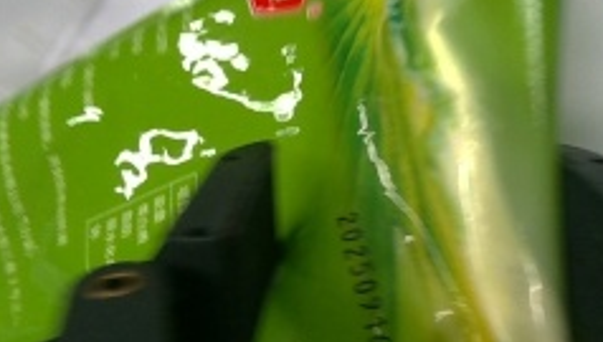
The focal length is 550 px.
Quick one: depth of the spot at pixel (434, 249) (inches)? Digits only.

3.5

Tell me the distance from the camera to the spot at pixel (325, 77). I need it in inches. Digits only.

4.7

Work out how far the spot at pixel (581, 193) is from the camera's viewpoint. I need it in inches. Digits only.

3.2

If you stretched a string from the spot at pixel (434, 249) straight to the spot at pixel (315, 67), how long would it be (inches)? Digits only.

2.1

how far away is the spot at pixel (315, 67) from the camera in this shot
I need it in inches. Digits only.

4.8

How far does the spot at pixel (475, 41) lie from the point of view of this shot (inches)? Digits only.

3.9

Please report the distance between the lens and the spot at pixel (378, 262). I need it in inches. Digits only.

3.6

